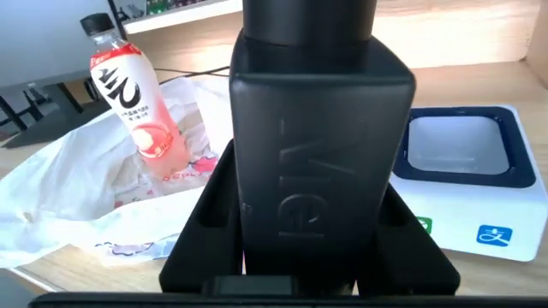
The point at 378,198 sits 2.7 inches from the camera.
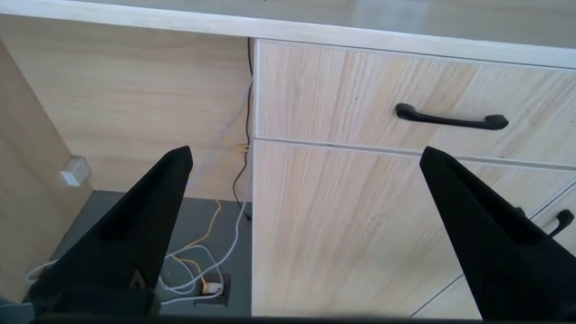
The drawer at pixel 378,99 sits 12.7 inches from the camera.
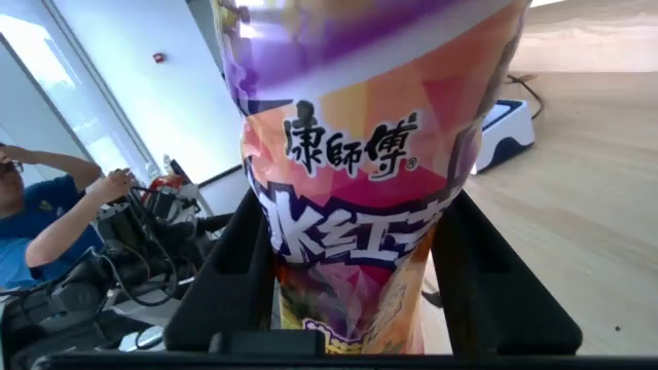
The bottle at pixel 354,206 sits 2.9 inches from the camera.
